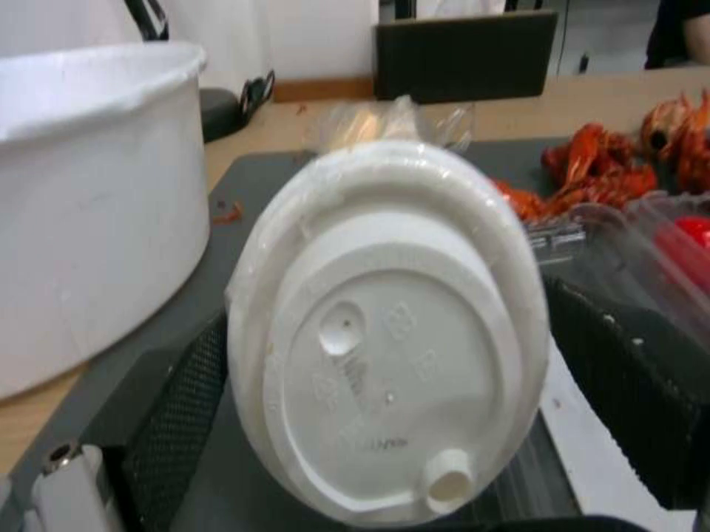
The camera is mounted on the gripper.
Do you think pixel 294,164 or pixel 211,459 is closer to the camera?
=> pixel 211,459
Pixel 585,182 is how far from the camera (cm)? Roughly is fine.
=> 22
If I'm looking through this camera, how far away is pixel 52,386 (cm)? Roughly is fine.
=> 17
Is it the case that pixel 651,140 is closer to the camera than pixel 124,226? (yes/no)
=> no
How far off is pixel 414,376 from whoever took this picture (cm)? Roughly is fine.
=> 9
